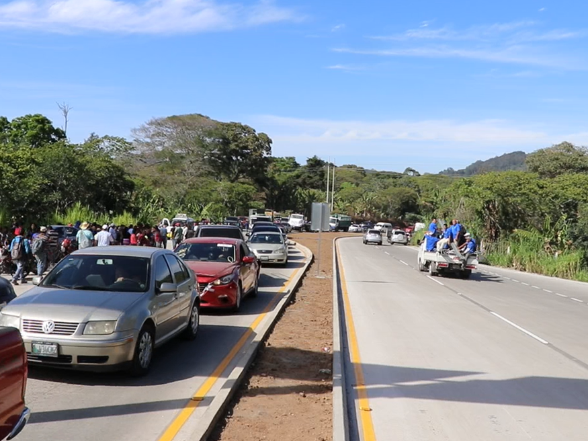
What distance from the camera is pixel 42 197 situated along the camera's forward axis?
33079 mm

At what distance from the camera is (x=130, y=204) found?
43211 mm

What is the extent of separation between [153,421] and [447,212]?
53302 mm

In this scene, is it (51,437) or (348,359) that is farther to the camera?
(348,359)

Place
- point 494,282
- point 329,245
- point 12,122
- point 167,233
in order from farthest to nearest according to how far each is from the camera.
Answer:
point 12,122 > point 329,245 > point 167,233 > point 494,282

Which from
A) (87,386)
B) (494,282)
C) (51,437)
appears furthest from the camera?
(494,282)

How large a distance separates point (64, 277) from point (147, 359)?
177cm

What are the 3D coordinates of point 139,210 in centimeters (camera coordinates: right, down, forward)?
(-1001, -67, 4397)

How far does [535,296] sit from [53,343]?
17.9m

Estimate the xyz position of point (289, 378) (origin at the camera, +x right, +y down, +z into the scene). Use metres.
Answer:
(-0.06, 2.03, 8.77)

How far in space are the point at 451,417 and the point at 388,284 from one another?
15881mm

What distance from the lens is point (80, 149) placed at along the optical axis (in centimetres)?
4131

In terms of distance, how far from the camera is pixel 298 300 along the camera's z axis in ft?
57.1

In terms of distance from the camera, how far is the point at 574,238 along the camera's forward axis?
35240 mm

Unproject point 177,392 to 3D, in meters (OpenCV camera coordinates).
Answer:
(-1.33, 1.97, 7.80)

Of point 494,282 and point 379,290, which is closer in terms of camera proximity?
point 379,290

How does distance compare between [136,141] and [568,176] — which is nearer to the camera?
[568,176]

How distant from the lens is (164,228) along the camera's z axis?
1325 inches

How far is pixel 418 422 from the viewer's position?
281 inches

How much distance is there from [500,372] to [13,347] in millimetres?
7215

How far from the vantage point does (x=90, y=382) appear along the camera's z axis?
8080 mm

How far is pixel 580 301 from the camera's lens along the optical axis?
70.6 ft

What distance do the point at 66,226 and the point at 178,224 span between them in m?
12.3
